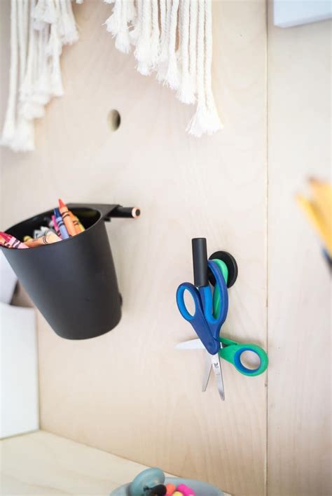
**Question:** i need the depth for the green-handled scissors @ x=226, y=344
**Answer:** 29.0 in

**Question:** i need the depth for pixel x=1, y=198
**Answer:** 37.5 in

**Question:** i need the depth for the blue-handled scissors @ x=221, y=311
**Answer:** 27.8 in

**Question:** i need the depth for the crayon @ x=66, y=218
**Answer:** 29.9 in

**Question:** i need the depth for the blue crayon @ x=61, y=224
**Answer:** 29.9 in

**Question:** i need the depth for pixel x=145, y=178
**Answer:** 31.4 in

